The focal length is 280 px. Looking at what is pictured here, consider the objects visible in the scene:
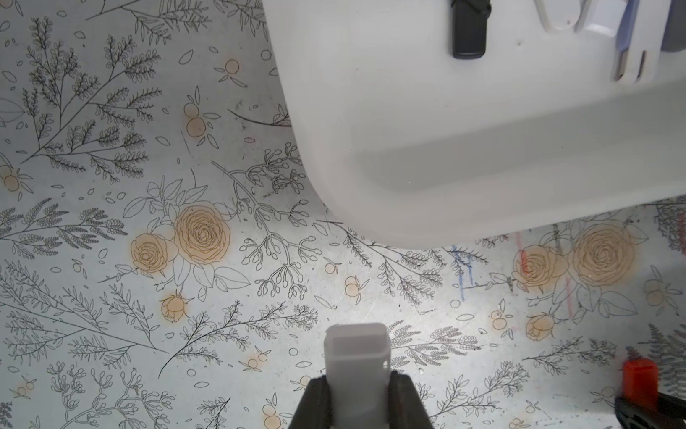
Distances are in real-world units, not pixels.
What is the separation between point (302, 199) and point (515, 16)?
0.500ft

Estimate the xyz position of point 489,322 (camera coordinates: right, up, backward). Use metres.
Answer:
(0.097, -0.066, -0.180)

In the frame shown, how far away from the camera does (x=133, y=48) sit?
181 millimetres

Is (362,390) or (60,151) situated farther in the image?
(60,151)

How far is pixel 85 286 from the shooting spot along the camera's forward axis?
0.205m

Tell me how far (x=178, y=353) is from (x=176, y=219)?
9.2cm

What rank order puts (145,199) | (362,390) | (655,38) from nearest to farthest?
(362,390), (655,38), (145,199)

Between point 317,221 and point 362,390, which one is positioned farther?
point 317,221

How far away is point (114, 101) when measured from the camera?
0.187 meters

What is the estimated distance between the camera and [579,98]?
155 mm

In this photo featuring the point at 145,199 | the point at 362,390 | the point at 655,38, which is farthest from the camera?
the point at 145,199

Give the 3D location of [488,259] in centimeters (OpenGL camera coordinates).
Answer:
(9.3, -2.7, -17.5)

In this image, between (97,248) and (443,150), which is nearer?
(443,150)

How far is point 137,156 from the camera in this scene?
7.46 inches

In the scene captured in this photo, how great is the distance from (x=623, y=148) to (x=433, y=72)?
4.55 inches

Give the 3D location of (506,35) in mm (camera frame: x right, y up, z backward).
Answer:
(90, 91, -155)

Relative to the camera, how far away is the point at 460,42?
154mm

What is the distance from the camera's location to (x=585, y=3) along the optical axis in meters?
0.147

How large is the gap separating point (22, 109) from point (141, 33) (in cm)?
9.4

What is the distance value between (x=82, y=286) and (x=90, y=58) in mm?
143

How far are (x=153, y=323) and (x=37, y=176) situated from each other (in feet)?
0.389

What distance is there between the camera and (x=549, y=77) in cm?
15.5

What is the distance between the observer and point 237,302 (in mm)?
196
